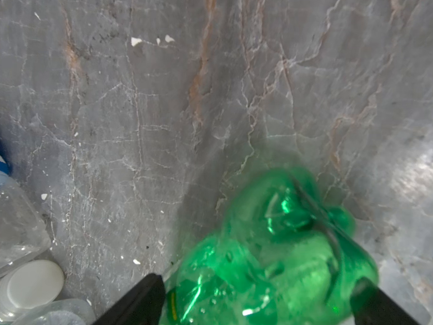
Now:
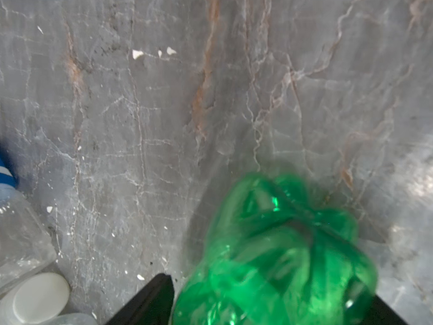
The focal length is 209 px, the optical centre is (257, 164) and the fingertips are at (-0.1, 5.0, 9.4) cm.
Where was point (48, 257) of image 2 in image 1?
[43, 244]
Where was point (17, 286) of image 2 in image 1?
[10, 273]
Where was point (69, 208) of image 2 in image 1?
[65, 195]
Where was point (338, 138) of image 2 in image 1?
[327, 123]
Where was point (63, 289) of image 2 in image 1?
[58, 276]
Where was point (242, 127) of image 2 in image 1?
[237, 113]
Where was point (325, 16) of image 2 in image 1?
[315, 8]
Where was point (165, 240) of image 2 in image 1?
[161, 223]
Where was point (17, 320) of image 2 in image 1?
[12, 305]
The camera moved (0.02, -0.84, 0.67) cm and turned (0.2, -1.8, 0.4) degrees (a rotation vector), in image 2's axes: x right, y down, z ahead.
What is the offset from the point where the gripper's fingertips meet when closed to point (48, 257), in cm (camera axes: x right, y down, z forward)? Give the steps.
In image 1: (43, 244)
Lens distortion: small
Corrected for the turn = (43, 244) rotated by (-0.2, 1.8, -0.4) degrees = (56, 244)
Shift in y = 244 - 257 = -13 px
Pixels from centre = 244 - 164 = 80 px
Depth = (focal length * move down - pixels from centre * move ahead) / shift = (209 * (-0.84) - 80 * 0.67) / (-13) = (-175.56 - 53.6) / (-13) = -229.16 / (-13) = 17.6 cm
Right of the camera ~ -17.6 cm
Down from the camera ~ 7.4 cm
From the fingertips = (right, down, depth) - fingertips = (-17.6, 7.4, 17.6) - (-0.1, 5.0, 9.4) = (-17.5, 2.4, 8.2) cm
Between the fingers? no
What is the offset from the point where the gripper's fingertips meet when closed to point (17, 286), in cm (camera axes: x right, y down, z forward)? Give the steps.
In image 1: (10, 273)
Lens distortion: small
Corrected for the turn = (10, 273) rotated by (-0.2, 1.8, -0.4) degrees = (25, 272)
Shift in y = 272 - 286 = -14 px
Pixels from centre = 272 - 164 = 108 px
Depth = (focal length * move down - pixels from centre * move ahead) / shift = (209 * (-0.84) - 108 * 0.67) / (-14) = (-175.56 - 72.36) / (-14) = -247.92 / (-14) = 17.7 cm
Right of the camera ~ -20.4 cm
Down from the camera ~ 9.8 cm
From the fingertips = (right, down, depth) - fingertips = (-20.4, 9.8, 17.7) - (-0.1, 5.0, 9.4) = (-20.3, 4.8, 8.3) cm
Between the fingers? no
